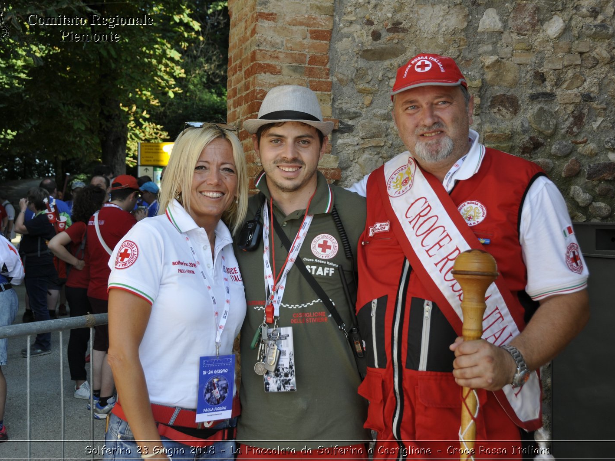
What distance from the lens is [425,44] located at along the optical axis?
401 centimetres

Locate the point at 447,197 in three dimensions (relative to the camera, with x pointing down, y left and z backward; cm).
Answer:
(-12, -54, -223)

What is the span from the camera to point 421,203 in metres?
2.29

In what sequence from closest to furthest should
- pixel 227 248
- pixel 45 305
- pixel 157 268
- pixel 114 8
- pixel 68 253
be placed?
pixel 157 268, pixel 227 248, pixel 68 253, pixel 45 305, pixel 114 8

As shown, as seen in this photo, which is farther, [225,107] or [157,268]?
[225,107]

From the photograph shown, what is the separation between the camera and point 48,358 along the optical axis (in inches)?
281

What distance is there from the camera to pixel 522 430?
213 centimetres

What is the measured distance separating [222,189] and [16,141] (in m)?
11.8

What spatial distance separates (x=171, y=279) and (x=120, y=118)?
11612mm

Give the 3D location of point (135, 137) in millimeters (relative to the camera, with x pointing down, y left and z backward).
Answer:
(-2339, 4327, -14785)

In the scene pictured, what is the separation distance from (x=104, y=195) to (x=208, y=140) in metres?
4.44

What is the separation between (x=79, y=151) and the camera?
12.7 metres

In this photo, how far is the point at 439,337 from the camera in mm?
2080

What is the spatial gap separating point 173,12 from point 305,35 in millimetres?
9682

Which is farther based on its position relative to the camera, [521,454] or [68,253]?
[68,253]

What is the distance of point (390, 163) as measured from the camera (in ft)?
8.51

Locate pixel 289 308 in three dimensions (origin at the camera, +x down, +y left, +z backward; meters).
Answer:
(0.32, 0.07, -2.38)

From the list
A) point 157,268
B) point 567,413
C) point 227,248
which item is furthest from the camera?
point 567,413

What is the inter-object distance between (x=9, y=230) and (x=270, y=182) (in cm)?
1586

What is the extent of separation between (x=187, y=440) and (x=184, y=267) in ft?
2.05

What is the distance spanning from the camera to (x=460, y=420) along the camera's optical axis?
6.56ft

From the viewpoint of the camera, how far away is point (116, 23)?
10.1 meters

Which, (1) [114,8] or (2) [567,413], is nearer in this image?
(2) [567,413]
